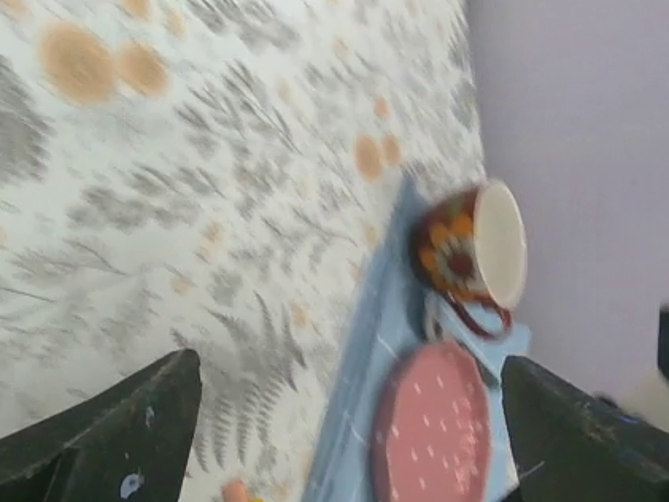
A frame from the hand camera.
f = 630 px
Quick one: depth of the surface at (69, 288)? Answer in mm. 313 millimetres
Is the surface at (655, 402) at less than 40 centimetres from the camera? yes
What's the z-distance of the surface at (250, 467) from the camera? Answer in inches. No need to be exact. 16 inches
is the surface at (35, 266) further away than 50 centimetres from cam no
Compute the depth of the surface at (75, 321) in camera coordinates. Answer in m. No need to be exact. 0.31 metres
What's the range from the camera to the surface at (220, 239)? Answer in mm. 396 millimetres
